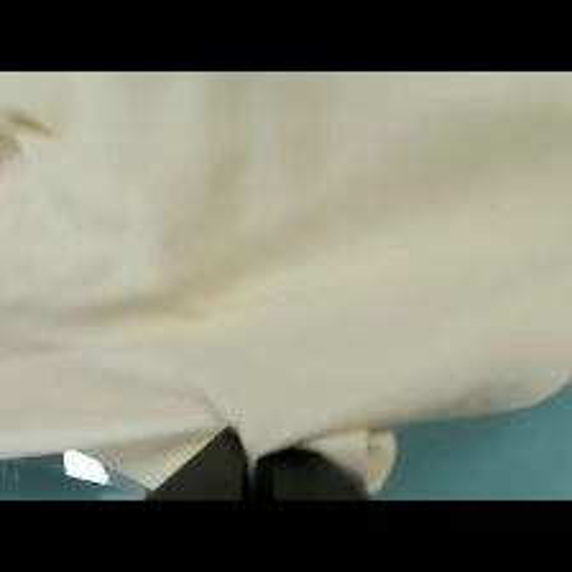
The depth at pixel 302,476 is 14 cm.
